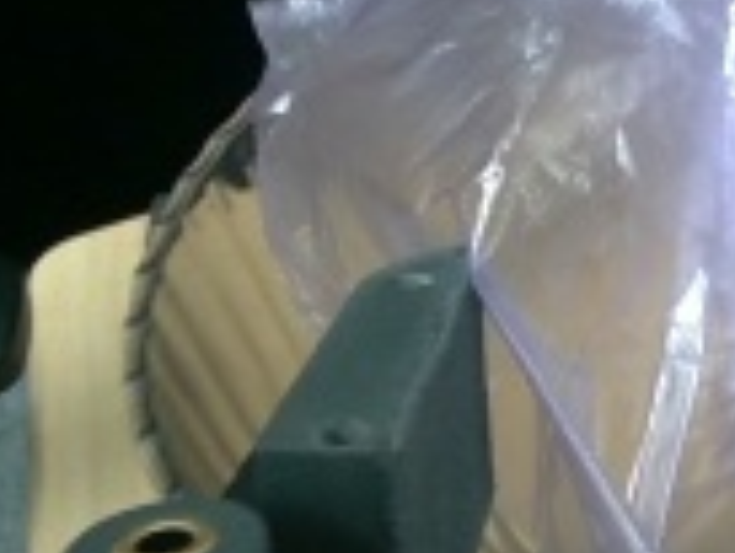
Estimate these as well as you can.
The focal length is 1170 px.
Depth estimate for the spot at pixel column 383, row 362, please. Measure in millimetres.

84

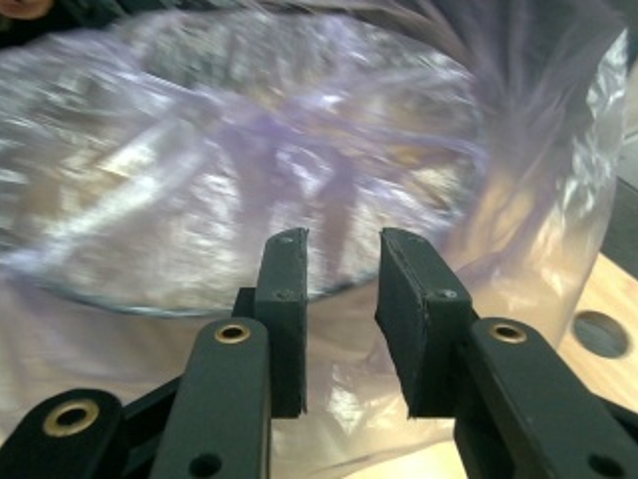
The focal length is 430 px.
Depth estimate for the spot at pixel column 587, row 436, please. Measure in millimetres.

48

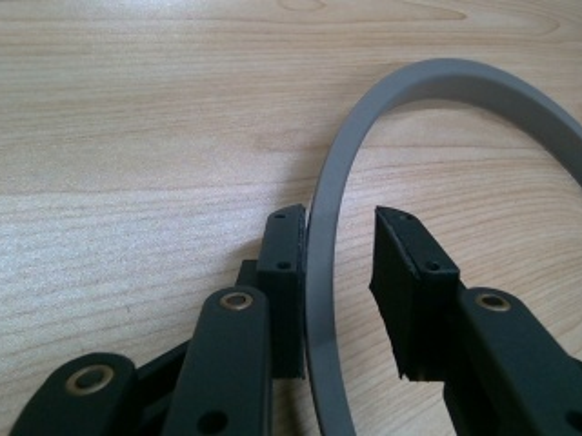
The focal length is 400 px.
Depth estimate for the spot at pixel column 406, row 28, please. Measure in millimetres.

176

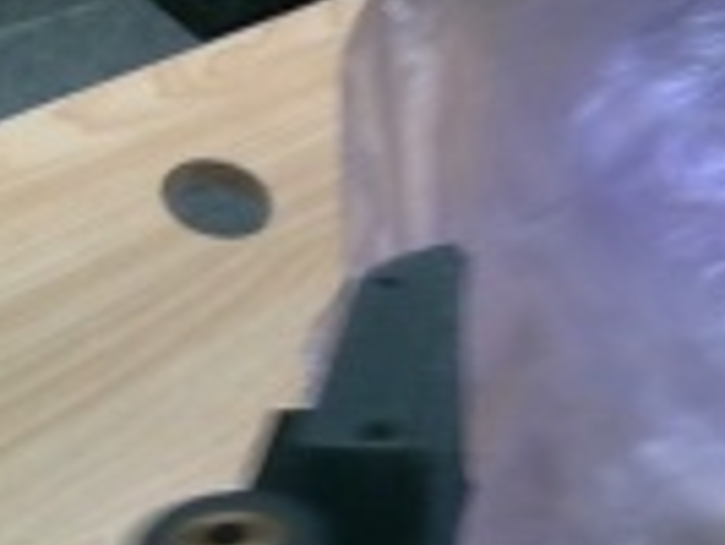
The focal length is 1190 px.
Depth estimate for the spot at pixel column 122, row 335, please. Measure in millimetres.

477

